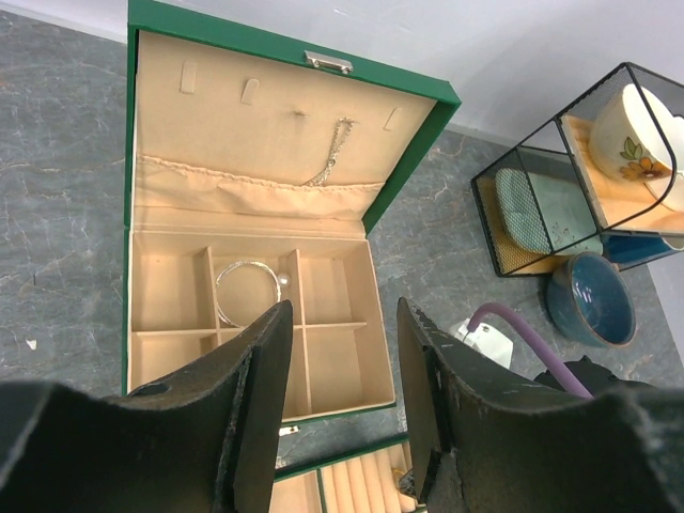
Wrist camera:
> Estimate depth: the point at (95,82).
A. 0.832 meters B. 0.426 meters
B
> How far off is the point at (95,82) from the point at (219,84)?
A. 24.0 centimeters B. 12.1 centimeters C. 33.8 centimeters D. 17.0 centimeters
A
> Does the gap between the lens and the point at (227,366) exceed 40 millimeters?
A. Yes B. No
A
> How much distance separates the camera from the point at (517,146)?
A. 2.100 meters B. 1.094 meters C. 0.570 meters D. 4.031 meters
C
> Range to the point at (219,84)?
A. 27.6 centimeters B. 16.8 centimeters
A
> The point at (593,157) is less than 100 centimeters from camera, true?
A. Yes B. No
A
